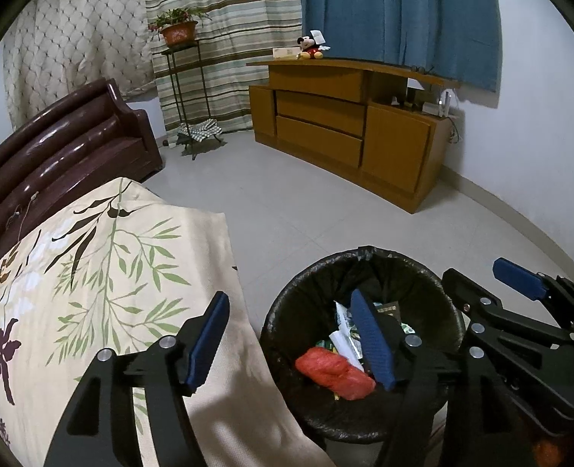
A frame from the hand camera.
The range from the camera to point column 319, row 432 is 167mm.
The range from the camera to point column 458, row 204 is 1145mm.
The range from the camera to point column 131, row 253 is 192mm.
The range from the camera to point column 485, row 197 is 1099mm.
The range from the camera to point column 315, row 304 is 319mm.
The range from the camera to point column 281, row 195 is 1286mm.
